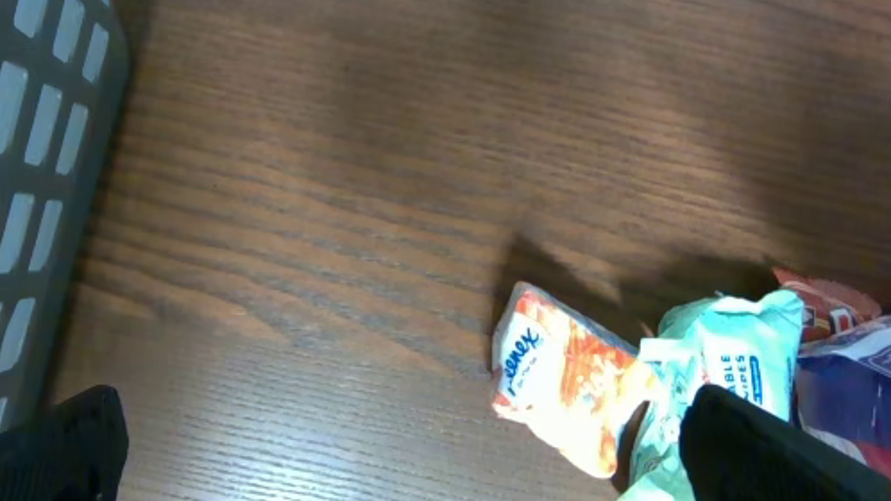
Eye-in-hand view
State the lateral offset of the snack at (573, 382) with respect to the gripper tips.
0.064 metres right

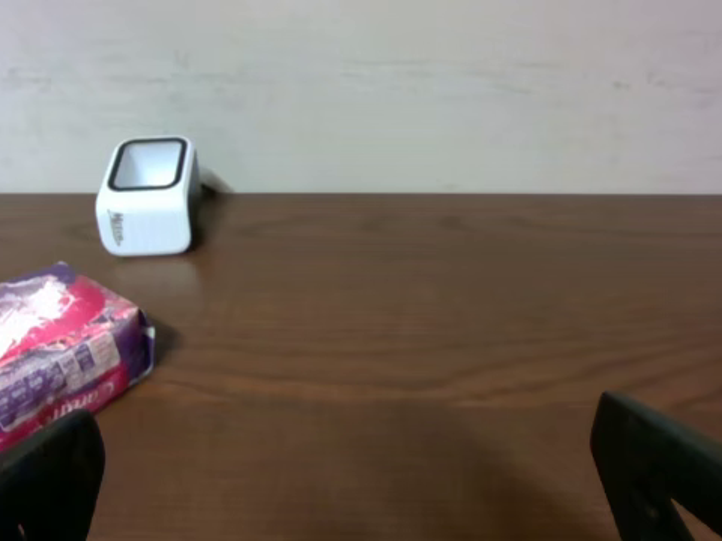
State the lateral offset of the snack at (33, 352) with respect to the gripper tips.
0.175 metres left

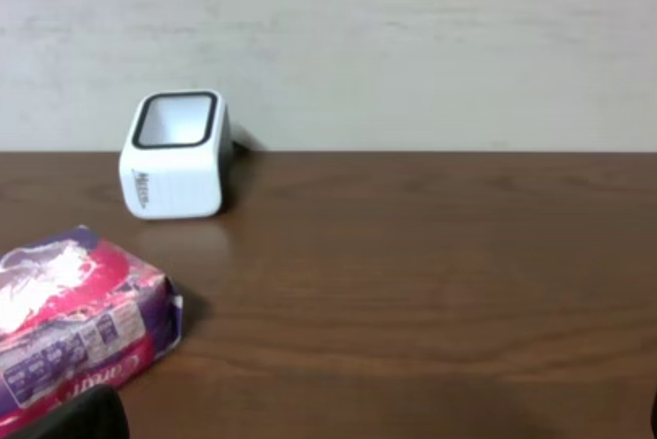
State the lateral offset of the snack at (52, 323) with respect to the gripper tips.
0.175 metres left

